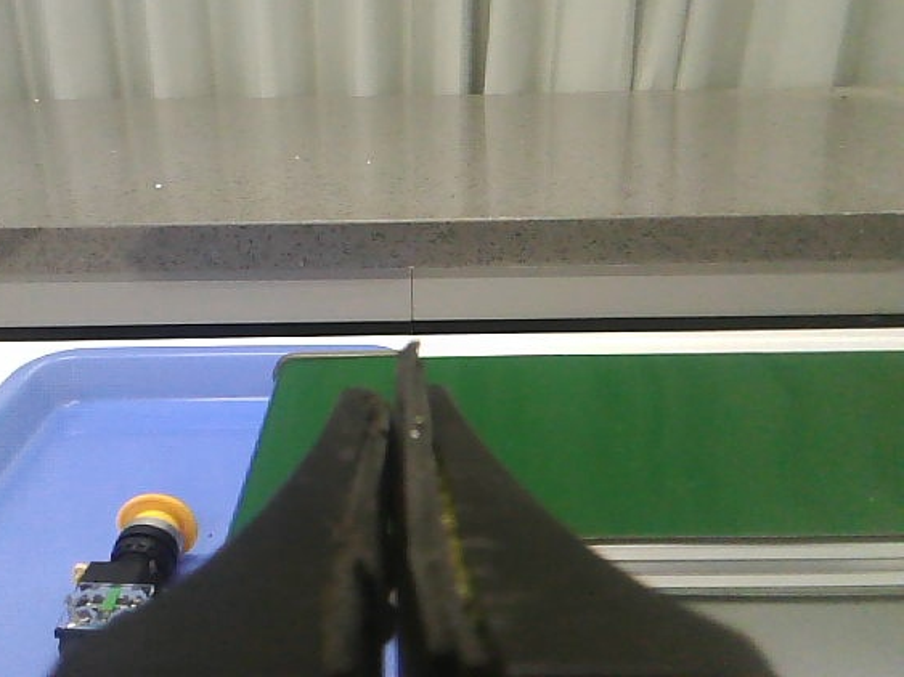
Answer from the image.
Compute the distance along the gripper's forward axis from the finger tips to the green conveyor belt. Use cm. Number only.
20

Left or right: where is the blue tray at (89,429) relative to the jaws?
left

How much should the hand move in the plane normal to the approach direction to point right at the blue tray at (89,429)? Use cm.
left 18, down 19

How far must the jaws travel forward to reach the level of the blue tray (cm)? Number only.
32

